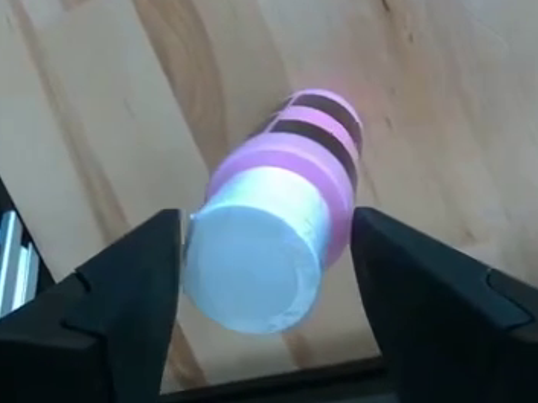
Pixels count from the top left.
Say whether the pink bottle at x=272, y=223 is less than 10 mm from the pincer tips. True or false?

false

